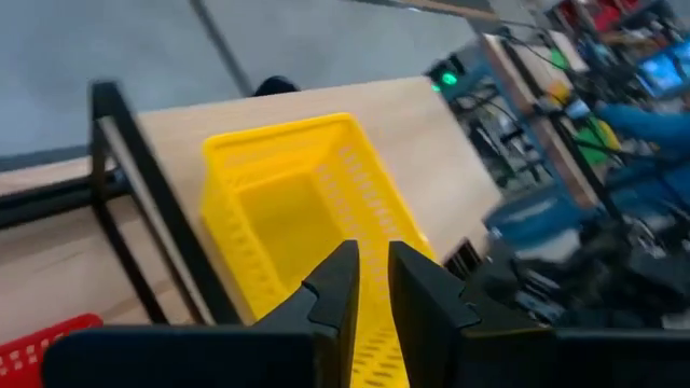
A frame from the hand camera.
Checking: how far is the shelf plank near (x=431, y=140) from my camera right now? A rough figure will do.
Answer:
About 0.44 m.
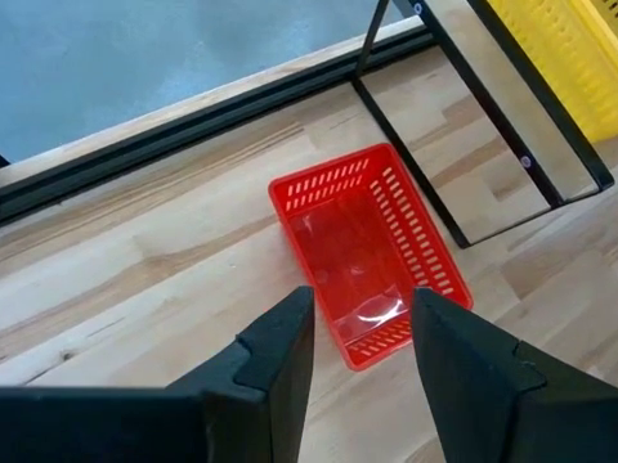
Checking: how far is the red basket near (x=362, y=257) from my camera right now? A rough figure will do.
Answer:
About 0.37 m.
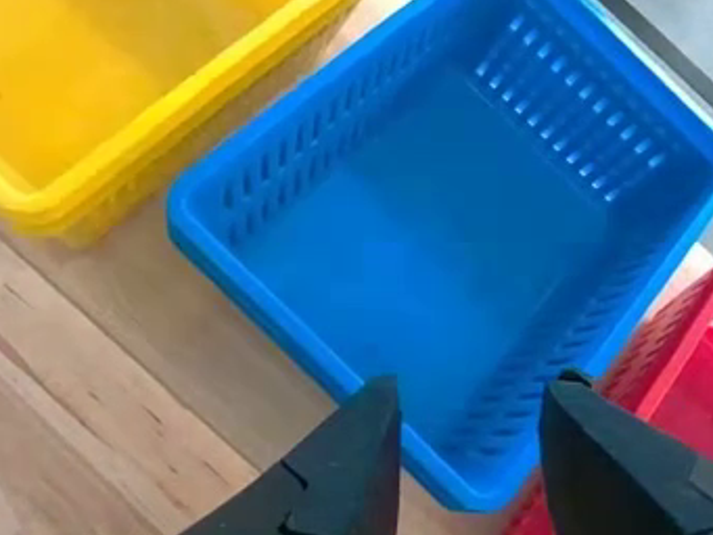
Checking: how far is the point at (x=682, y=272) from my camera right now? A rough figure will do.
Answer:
About 0.27 m.
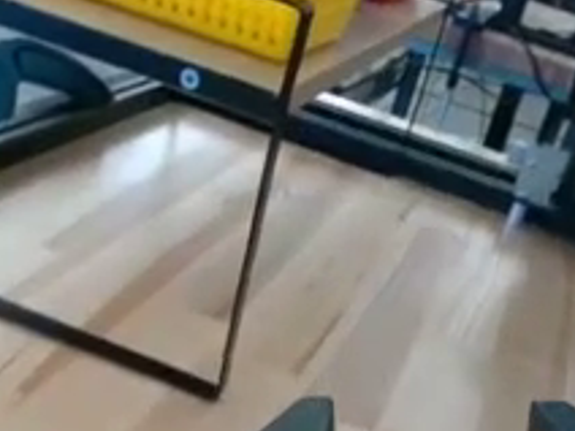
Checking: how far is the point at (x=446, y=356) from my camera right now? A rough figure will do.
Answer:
About 0.48 m.
